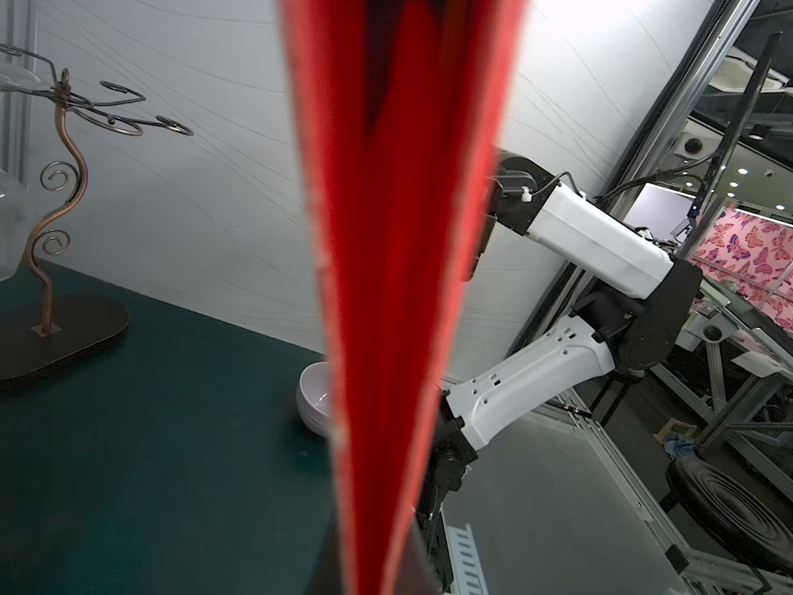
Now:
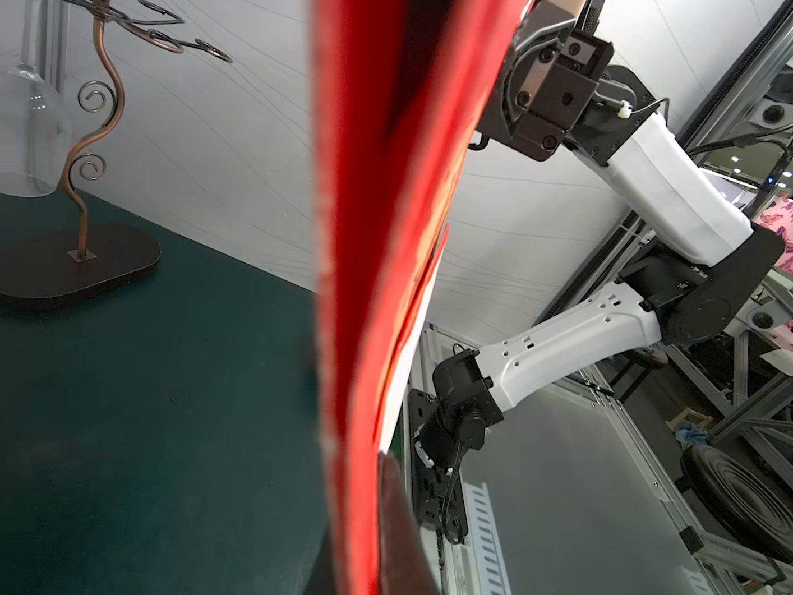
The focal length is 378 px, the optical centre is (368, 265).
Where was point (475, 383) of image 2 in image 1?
[448, 424]
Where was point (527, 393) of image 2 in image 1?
[498, 429]
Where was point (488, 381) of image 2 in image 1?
[460, 421]
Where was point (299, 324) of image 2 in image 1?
[273, 378]
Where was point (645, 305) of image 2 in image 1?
[597, 337]
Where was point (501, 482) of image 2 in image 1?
[486, 520]
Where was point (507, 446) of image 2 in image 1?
[488, 482]
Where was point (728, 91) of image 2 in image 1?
[653, 128]
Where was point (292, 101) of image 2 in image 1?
[256, 161]
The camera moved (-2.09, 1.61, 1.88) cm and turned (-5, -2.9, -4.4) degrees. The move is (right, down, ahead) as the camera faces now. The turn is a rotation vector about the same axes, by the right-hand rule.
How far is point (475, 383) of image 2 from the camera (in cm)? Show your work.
Same point in image 1: (448, 424)
Lens distortion: small, but non-square pixels can throw off triangulation
Estimated depth ≈ 45.9 cm
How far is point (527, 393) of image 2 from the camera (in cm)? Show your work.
Same point in image 1: (498, 429)
Lens distortion: small, but non-square pixels can throw off triangulation
Estimated depth ≈ 45.7 cm
